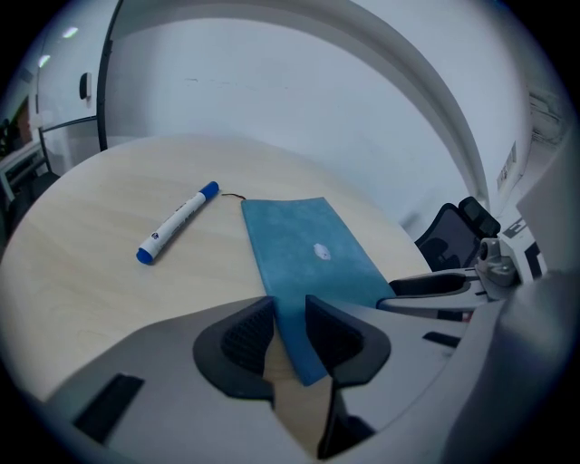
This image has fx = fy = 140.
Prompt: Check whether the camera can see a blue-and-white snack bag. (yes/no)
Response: No

Prompt: What distance is there between point <185, 131> and the notebook located at <304, 244>, in centimetres?
Response: 85.2

Prompt: Find a marker. Give the pixel, then the depth in centimetres.
Response: <174, 224>, 11.8 centimeters

